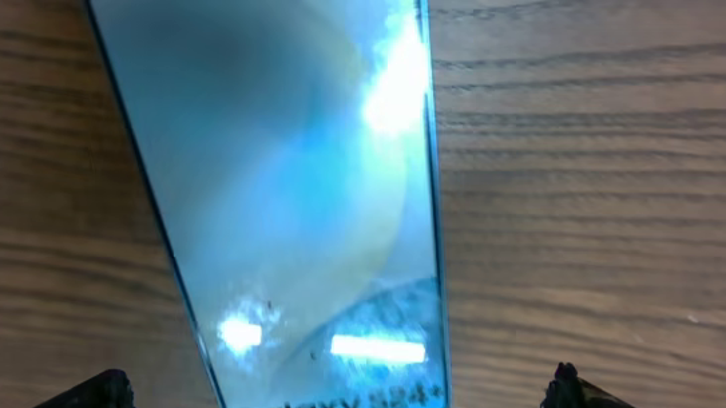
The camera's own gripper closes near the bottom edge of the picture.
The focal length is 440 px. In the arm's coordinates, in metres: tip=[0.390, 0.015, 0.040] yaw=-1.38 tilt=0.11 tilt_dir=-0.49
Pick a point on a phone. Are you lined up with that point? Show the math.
Phone: at (272, 87)
Spot straight below the gripper: (334, 313)
Offset right in the picture ≈ -0.015 m
Offset up in the picture ≈ 0.062 m
Picture right, in the arm's axes = (cos(yaw), sin(yaw)) = (cos(-1.38), sin(-1.38)) = (0.190, -0.982)
Picture up, in the arm's axes = (-sin(yaw), cos(yaw)) = (0.982, 0.190)
Move = offset right * picture right + offset up * picture up = -0.015 * (0.190, -0.982) + 0.062 * (0.982, 0.190) = (0.058, 0.027) m
Goal = tip + move = (0.390, 0.015) + (0.058, 0.027) = (0.448, 0.042) m
Distance to move = sqrt(0.058^2 + 0.027^2) = 0.064 m
Lined up (within 0.02 m)? 0.064 >= 0.02, so no
